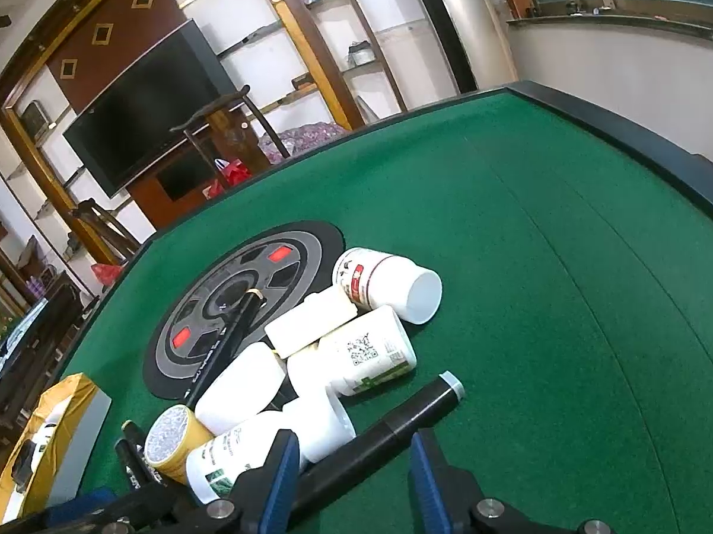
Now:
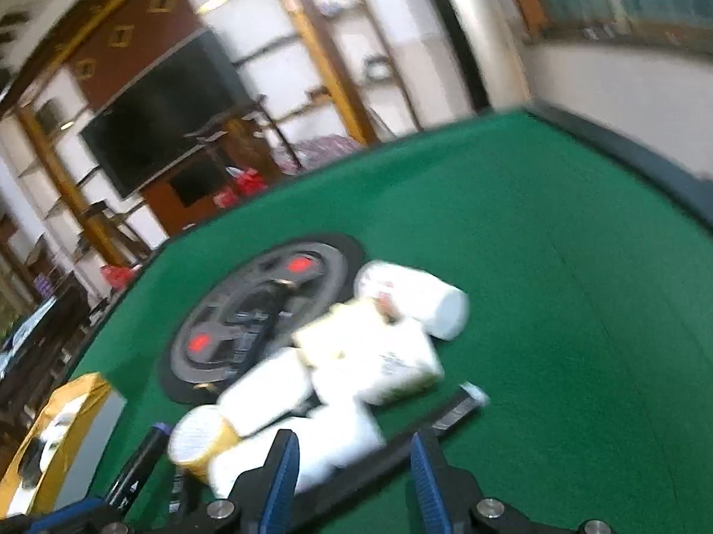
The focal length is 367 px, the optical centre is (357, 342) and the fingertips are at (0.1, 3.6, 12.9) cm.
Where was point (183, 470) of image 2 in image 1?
[155, 470]
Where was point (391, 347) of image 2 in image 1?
[363, 335]
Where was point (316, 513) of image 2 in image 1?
[294, 510]
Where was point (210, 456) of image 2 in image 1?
[185, 455]
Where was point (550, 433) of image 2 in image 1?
[533, 422]
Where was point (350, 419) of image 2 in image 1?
[324, 411]
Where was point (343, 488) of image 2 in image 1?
[319, 483]
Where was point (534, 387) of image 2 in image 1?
[516, 374]
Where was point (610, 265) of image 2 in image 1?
[598, 245]
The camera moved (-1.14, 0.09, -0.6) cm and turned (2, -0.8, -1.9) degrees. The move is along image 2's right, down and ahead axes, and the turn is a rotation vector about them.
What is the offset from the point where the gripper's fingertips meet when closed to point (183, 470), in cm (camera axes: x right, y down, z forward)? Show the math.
Same point in image 1: (155, 470)
Lens distortion: too large to triangulate
Depth: about 19.3 cm
Right of the camera: about -10.4 cm
Down from the camera: about 7.7 cm
From the fingertips = (right, down, depth) - fingertips = (-10.4, 7.7, 19.3) - (0.1, 3.6, 12.9) = (-10.5, 4.1, 6.4) cm
Is that point where the fingertips would close? no
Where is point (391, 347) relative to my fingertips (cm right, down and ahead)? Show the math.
Same point in image 1: (363, 335)
Lens distortion: small
Corrected for the turn = (363, 335) rotated by (-2, 0.8, 1.9) degrees = (368, 348)
Shift in x = 368 - 391 = -23 px
Pixels from centre = 368 - 357 = 11 px
Depth = (focal length * move right - pixels from centre * move ahead) / shift = (367 * (-1.14) - 11 * (-0.6)) / (-23) = (-418.38 - (-6.6)) / (-23) = -411.78 / (-23) = 17.9 cm
Right of the camera = (x - centre x) * depth / focal length = (391 - 357) * 17.9 / 367 = 1.7 cm
Down from the camera = (y - centre y) * depth / focal length = (347 - 342) * 17.9 / 367 = 0.2 cm
From the fingertips = (right, down, depth) - fingertips = (1.7, 0.2, 17.9) - (0.1, 3.6, 12.9) = (1.6, -3.4, 5.0) cm
Is that point where the fingertips would close? no
